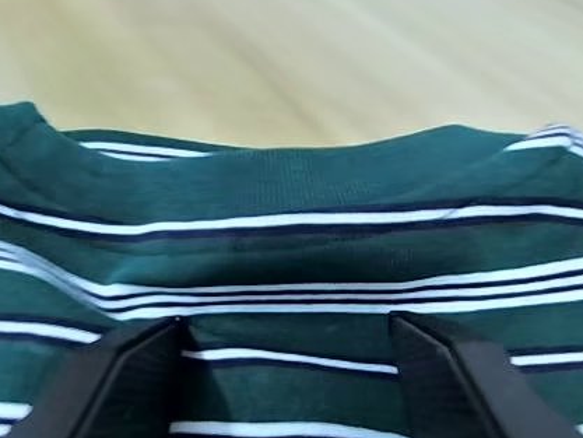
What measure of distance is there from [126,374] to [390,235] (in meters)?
0.069

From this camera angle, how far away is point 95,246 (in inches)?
4.27

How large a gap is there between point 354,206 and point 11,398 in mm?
90

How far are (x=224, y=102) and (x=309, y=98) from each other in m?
0.032

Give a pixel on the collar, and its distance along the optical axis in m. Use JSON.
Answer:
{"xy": [273, 165], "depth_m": 0.129}

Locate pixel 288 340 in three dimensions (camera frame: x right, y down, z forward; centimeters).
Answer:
(-0.1, 2.8, 9.6)

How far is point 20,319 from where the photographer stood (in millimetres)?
93

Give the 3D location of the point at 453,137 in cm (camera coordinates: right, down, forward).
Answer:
(4.7, -2.3, 12.7)

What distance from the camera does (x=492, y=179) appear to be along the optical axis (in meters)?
0.116

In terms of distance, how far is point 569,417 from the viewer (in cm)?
8.5

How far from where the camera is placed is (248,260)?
0.340ft

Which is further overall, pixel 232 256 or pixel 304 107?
pixel 304 107

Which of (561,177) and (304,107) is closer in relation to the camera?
(561,177)

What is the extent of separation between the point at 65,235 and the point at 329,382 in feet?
0.249

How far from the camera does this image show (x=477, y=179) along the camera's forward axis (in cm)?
11.7

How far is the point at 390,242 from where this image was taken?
0.351 feet

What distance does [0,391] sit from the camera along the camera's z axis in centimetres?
8.6

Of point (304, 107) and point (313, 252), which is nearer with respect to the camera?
point (313, 252)
